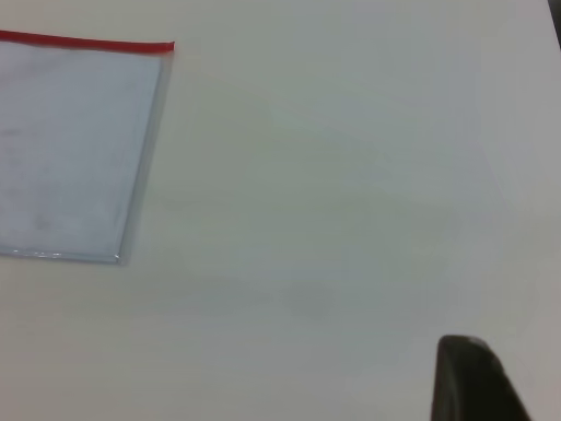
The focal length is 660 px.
Does the bag near <32, 141> sit beyond the 400 mm mark from the camera? Reply YES or NO.
YES
Tell me which of point <488, 162> and point <400, 343> sits nearer to the lens. Reply in plain English.
Comparing point <488, 162> and point <400, 343>, the smaller distance from the camera belongs to point <400, 343>.
Measure point <259, 315> to point <488, 162>, straight line. (Unit: mm) Reply in plain English.
Taking depth into account, point <259, 315> and point <488, 162> are 225 mm apart.
Point <172, 336> is how far from the bag near <32, 141> (mm)? Reply in plain English.
In the real scene, the bag near <32, 141> and point <172, 336> are separated by 204 mm, point to point.
Depth of point <234, 121> from the viewer (mm)? Reply in plain English.
Point <234, 121> sits 548 mm from the camera.
How far back from the lens is point <554, 171> (mm)? Reply in plain English.
Point <554, 171> has a depth from the camera of 536 mm.
How far away does point <172, 336> sit from the point where this was shot (mm)? Reply in plain English.
Point <172, 336> has a depth from the camera of 451 mm.
Depth-wise, point <36, 125> or point <259, 315>: which comes first? Reply in plain English.
Checking point <36, 125> against point <259, 315>, the one with less depth is point <259, 315>.
